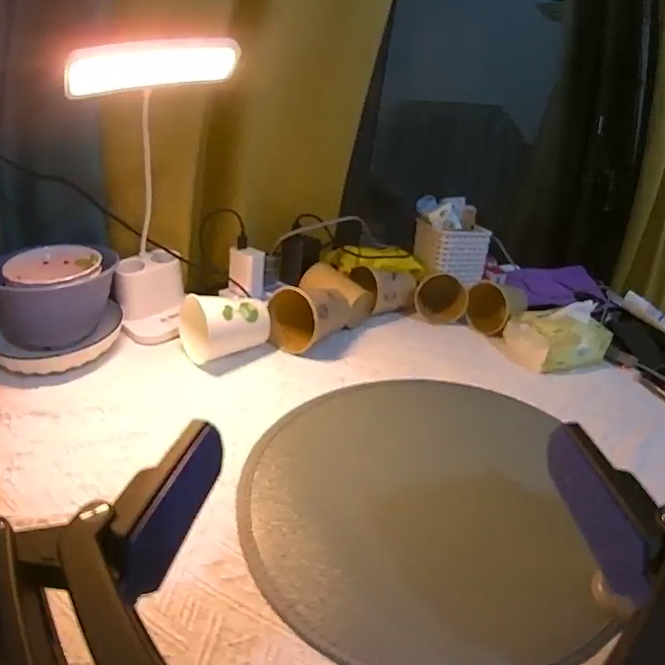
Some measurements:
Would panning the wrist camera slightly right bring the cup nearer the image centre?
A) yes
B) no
B
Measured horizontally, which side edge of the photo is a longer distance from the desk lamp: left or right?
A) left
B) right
B
